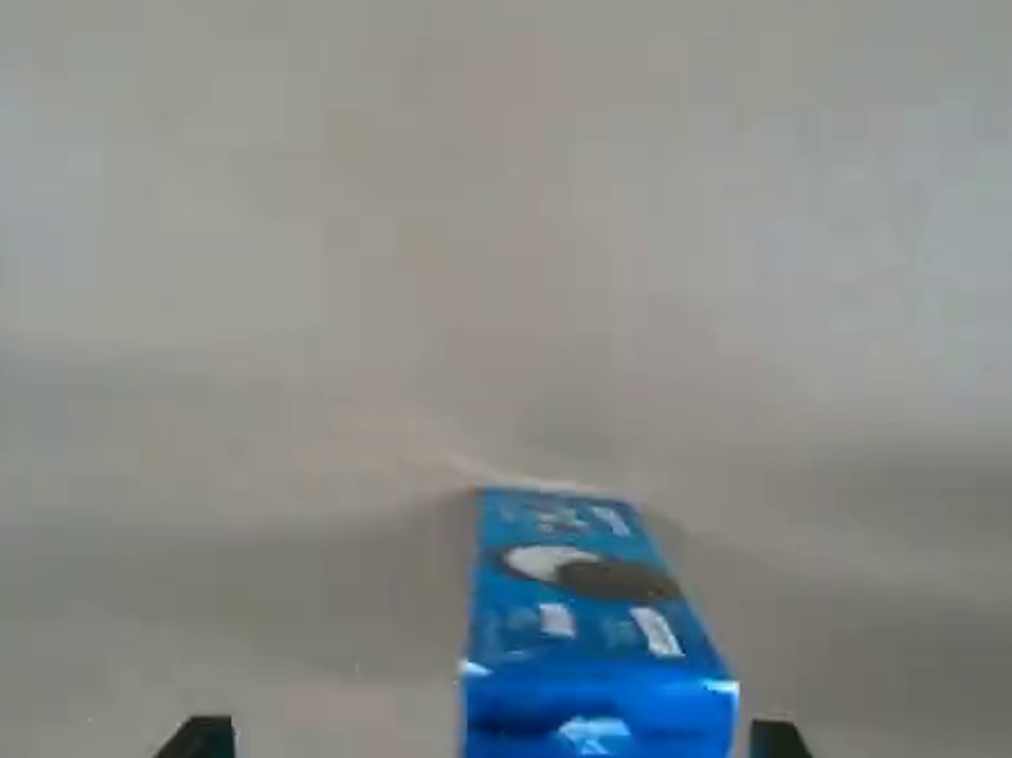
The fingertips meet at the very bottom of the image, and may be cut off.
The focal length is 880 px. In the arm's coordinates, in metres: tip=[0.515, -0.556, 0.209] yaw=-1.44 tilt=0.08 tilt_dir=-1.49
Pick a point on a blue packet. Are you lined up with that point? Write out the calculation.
Blue packet: at (597, 691)
Where the gripper would land: (495, 663)
Offset right in the image ≈ 0.021 m
Offset up in the image ≈ -0.002 m
Image right, in the arm's axes = (cos(yaw), sin(yaw)) = (cos(-1.44), sin(-1.44)) = (0.130, -0.991)
Image up, in the arm's axes = (-sin(yaw), cos(yaw)) = (0.991, 0.130)
Move = offset right * image right + offset up * image up = 0.021 * (0.130, -0.991) + (-0.002) * (0.991, 0.130) = (0.001, -0.021) m
Target = tip + move = (0.515, -0.556) + (0.001, -0.021) = (0.516, -0.577) m
Length of the move = sqrt(0.001^2 + (-0.021)^2) = 0.021 m
Lined up (within 0.02 m)? 0.021 >= 0.02, so no
